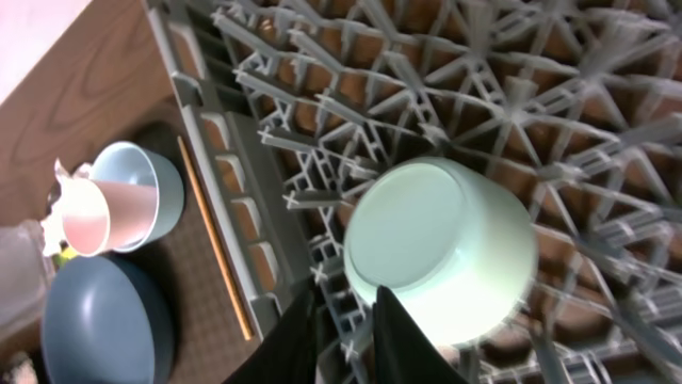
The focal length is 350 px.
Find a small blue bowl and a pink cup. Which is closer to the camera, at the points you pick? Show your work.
Small blue bowl: pixel (108, 325), depth ≈ 45.5 cm
Pink cup: pixel (108, 208), depth ≈ 32.3 cm
Comparison: 32.3 < 45.5
Closer: pink cup
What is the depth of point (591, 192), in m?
0.24
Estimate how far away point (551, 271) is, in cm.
25.2
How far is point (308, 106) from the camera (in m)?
0.33
